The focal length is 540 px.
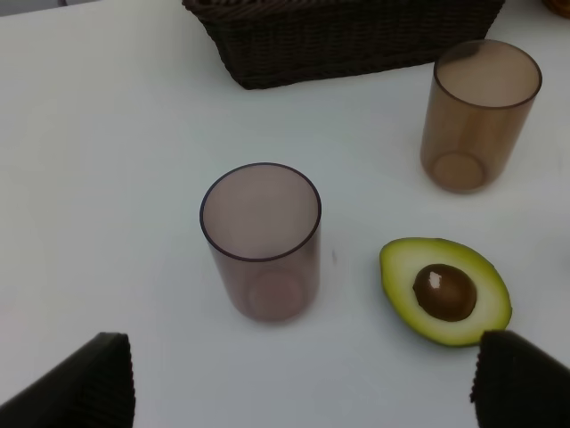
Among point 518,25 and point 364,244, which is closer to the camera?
point 364,244

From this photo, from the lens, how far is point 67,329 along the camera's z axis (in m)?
0.390

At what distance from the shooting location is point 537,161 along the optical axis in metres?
0.453

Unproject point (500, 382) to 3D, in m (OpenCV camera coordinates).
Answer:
(0.042, 0.033, 0.105)

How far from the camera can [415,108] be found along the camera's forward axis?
1.628 ft

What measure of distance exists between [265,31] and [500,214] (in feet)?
0.792

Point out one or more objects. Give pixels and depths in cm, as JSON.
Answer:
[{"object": "cup", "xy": [260, 242], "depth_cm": 39.6}]

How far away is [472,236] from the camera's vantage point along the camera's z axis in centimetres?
41.5

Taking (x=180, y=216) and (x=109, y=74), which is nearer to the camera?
(x=180, y=216)

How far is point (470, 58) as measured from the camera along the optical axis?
0.393 meters

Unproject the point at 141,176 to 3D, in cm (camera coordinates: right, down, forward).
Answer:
(-12.4, -3.0, 46.8)

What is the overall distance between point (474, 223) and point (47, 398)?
0.385 m

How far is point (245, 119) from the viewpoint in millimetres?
500

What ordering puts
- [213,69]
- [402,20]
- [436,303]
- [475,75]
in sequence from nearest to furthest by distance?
[436,303] < [475,75] < [402,20] < [213,69]

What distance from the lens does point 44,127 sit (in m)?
0.507

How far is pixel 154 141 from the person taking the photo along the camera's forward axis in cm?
49.1

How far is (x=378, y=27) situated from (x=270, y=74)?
104mm

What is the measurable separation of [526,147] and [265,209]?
24.1 centimetres
